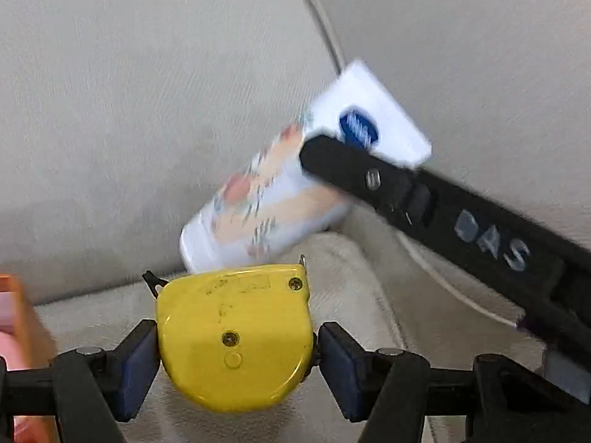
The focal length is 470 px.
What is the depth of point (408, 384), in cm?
8.4
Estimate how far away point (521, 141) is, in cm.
25.4
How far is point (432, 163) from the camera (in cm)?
31.5
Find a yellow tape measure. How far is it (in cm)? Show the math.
Position in the image: (236, 334)
Opposite edges: (159, 349), (312, 332)
Size in the image = sqrt((312 - 159)^2 + (349 - 332)^2) = 154 px
True size ≈ 4.2 cm
Distance = focal length * true size / size in the image = 470 * 4.2 / 154 = 12.8 cm
